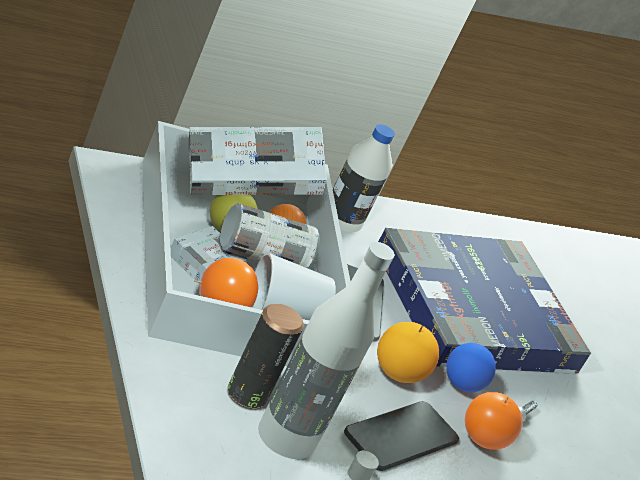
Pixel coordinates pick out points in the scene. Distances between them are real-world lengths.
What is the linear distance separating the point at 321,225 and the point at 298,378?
17.62 inches

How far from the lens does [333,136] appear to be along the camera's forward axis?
329.9 centimetres

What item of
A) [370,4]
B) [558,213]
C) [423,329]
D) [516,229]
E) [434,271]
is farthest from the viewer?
[558,213]

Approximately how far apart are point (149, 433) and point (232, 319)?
20.4cm

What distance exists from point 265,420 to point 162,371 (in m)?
0.144

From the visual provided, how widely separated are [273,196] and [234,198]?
166 millimetres

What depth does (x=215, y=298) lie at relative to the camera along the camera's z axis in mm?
1996

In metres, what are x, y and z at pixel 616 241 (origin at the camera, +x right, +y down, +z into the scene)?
(0.492, 0.002, 2.602)

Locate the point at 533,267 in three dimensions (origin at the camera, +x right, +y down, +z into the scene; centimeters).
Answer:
(32.1, 4.1, 235.4)

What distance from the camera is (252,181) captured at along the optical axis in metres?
2.134

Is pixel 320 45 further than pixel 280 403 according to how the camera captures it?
Yes

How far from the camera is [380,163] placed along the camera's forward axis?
7.408 feet

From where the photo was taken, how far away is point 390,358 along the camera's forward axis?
6.707 feet

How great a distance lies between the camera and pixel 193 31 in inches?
123.64

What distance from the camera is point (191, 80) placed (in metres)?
3.118

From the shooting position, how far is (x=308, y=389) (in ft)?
5.989

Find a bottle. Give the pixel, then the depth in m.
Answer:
(324,362), 1.800 m

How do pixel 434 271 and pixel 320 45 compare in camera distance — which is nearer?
pixel 434 271

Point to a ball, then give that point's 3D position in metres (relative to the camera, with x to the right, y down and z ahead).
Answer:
(471, 367), at (0.201, 0.169, 2.078)
